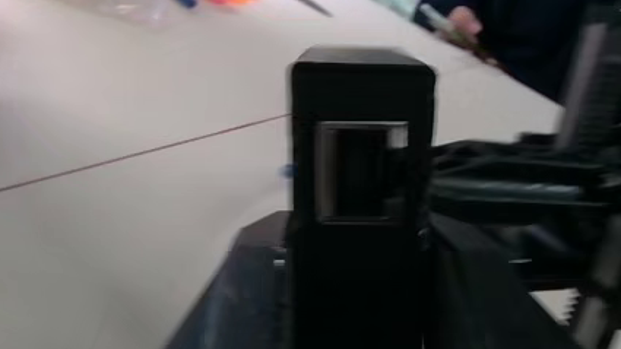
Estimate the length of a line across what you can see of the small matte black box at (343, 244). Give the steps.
Actual size ≈ 1.9 cm
Edge pixels: (288, 244), (418, 245)
Size in pixels = √((418 - 288)² + (245 - 244)²) = 130 px
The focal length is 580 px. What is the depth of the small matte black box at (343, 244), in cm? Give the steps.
Distance = focal length × actual size / size in pixels = 580 × 1.9 / 130 = 8.5 cm
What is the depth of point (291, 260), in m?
0.080
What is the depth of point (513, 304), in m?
0.069
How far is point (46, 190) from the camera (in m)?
0.262
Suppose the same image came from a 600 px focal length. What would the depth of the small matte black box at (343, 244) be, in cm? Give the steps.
Distance = focal length × actual size / size in pixels = 600 × 1.9 / 130 = 8.8 cm
